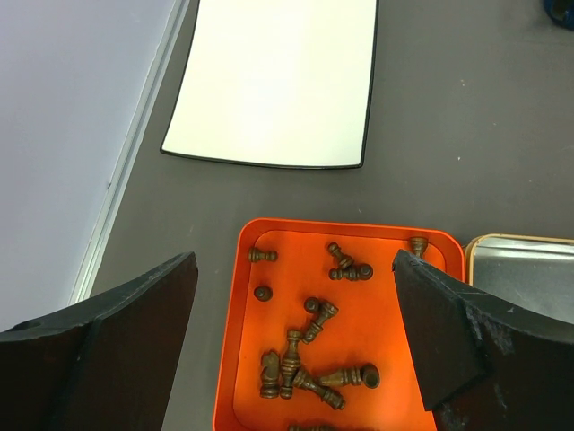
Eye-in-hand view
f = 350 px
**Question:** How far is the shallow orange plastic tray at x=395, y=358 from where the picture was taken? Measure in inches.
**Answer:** It's roughly 12.1 inches from the lens.

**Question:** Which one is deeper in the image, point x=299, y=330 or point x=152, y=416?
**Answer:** It's point x=299, y=330.

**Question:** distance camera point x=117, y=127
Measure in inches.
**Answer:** Point x=117, y=127 sits about 16.9 inches away.

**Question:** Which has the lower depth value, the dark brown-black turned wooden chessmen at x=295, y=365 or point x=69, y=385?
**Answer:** I'd say point x=69, y=385.

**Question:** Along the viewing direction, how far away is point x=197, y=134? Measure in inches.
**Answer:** 14.9 inches or so.

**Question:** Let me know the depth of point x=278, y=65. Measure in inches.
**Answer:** Depth: 15.4 inches.

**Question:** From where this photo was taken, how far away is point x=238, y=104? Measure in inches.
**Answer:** About 15.2 inches from the camera.

